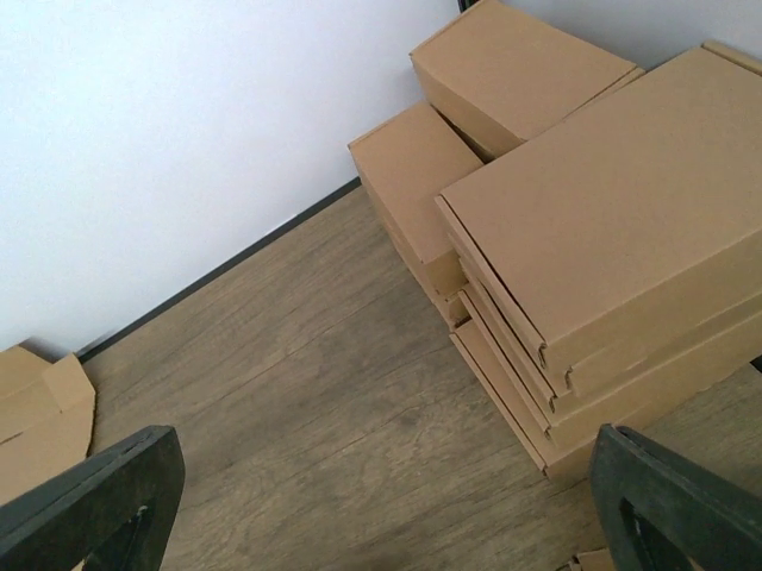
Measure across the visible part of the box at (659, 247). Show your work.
True size ≈ 15.1 cm
Endpoints: (581, 112), (702, 322)
Apparent size = √((702 − 581)² + (322 − 112)²) = 242 px
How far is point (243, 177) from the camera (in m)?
0.564
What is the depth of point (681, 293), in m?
0.242
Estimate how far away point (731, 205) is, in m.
0.237
